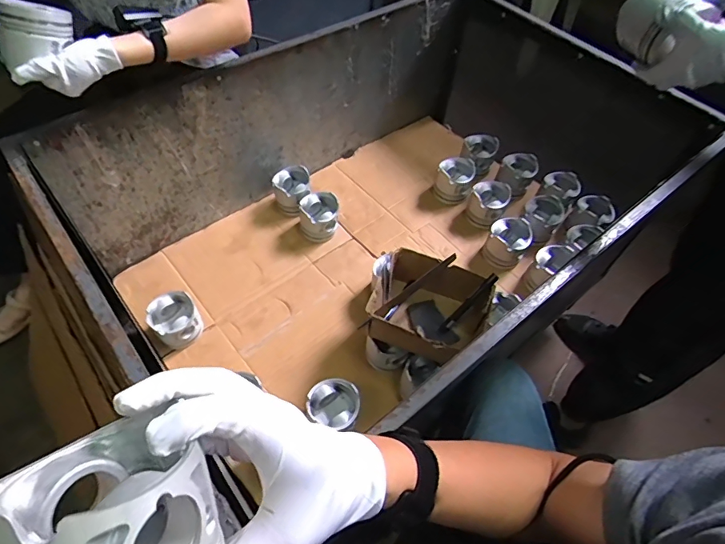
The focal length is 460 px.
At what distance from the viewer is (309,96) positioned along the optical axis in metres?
1.045

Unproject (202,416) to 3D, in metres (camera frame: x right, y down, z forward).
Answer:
(-0.078, 0.070, 0.219)

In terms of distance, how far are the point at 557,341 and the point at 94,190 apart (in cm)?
121.4

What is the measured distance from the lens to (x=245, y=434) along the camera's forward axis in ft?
0.748

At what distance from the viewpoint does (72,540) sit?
16.8 centimetres

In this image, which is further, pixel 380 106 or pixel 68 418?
pixel 380 106

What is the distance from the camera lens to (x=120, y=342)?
533mm

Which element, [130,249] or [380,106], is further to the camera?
[380,106]

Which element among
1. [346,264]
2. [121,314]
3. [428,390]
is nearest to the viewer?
[428,390]

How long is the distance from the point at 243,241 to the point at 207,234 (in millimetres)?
90

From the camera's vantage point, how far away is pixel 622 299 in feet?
4.274

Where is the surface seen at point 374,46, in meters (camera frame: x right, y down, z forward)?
(0.028, -0.524, 1.066)

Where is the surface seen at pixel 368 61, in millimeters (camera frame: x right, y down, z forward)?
(13, -500, 1087)

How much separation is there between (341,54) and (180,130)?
393mm

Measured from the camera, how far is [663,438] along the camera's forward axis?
1242 mm

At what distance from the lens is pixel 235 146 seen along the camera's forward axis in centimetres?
100.5

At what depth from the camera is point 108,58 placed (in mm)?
680

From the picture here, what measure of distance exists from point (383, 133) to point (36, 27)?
0.846 m

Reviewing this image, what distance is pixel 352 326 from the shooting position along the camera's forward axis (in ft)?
3.162

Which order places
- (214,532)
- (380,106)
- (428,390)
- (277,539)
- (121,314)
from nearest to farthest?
(214,532), (277,539), (428,390), (121,314), (380,106)

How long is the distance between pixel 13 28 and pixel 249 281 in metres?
0.584

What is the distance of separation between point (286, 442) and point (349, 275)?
0.807 m

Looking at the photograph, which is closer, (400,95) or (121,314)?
(121,314)
